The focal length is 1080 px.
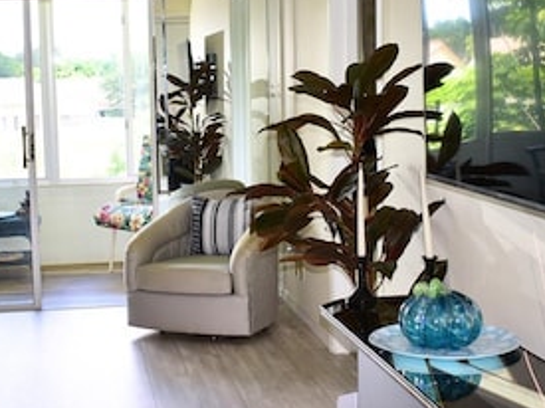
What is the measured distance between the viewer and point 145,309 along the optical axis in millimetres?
6222

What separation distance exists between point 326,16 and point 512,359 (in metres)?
3.26

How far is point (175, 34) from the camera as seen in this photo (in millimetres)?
7268

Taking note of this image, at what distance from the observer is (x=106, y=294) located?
7496mm

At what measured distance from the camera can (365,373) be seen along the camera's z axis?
3520 millimetres

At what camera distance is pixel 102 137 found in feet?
25.1

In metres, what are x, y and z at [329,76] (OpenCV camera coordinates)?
(0.31, -0.69, 5.82)

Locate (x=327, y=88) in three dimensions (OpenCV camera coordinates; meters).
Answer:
(0.21, -0.45, 4.16)

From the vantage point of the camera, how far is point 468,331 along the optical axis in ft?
9.89

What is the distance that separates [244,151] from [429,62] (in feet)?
12.1

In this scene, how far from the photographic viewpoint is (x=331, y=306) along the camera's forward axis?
3.83 meters

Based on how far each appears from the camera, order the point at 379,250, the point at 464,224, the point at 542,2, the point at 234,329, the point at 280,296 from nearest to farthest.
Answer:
the point at 542,2
the point at 464,224
the point at 379,250
the point at 234,329
the point at 280,296

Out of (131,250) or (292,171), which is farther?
(131,250)

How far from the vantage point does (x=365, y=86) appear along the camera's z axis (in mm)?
4078

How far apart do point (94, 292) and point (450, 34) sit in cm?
455

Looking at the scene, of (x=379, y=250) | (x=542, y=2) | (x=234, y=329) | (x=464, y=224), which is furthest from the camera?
(x=234, y=329)

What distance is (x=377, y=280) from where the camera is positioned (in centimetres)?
487

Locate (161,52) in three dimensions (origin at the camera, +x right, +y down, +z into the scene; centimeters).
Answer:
(-74, -101, 717)

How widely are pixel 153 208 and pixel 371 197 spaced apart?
3.29m

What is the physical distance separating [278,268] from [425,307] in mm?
3597

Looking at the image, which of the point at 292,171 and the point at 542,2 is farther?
the point at 292,171

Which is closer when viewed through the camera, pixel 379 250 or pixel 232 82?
pixel 379 250

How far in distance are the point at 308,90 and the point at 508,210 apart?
109cm
